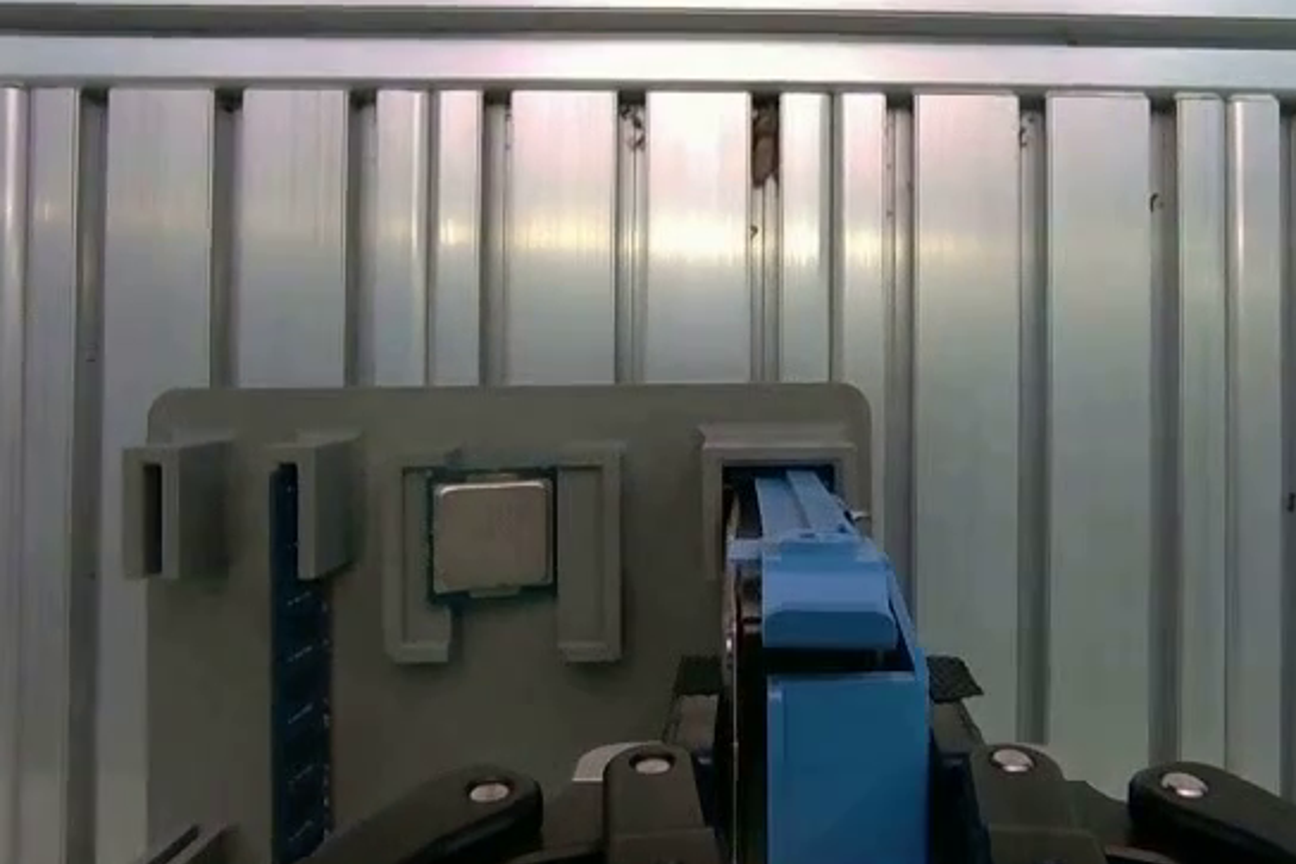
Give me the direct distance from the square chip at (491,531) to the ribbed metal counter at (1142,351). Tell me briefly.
Roughly 19.6 cm in a straight line.

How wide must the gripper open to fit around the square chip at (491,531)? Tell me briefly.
About 3.2 cm.

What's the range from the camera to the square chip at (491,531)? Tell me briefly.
About 25.9 cm from the camera.

